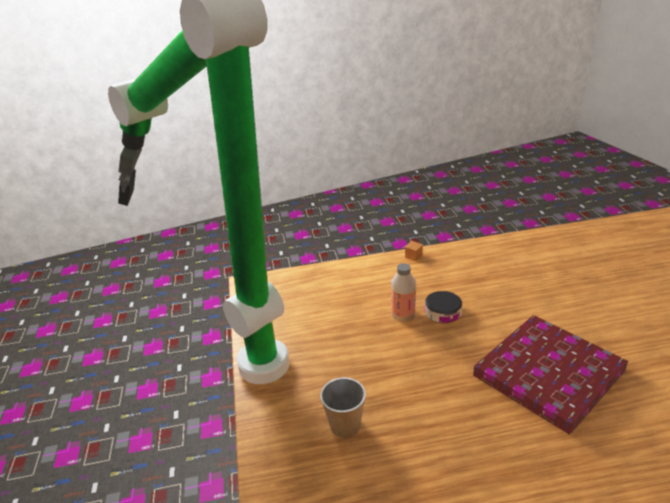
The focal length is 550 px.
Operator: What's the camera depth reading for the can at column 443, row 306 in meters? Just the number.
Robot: 1.25
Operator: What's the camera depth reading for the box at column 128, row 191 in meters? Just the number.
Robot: 1.29
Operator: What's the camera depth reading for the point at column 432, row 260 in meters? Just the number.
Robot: 1.47
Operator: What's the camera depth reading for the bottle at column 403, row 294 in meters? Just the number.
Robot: 1.22
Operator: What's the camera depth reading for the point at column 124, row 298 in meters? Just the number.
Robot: 2.73
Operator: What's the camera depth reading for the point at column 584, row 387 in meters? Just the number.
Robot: 1.03
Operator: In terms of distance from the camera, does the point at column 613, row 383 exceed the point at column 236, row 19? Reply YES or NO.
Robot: YES.
